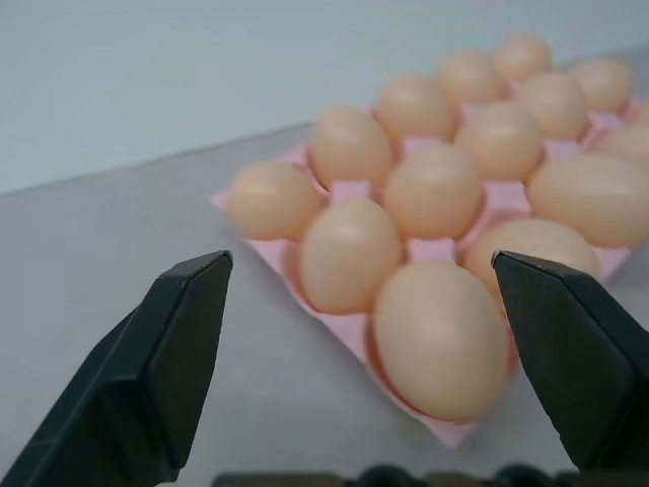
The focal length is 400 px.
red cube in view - No
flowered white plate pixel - Not in this picture
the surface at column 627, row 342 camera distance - 0.063 m
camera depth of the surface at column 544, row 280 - 0.082 m
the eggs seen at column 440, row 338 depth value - 0.113 m
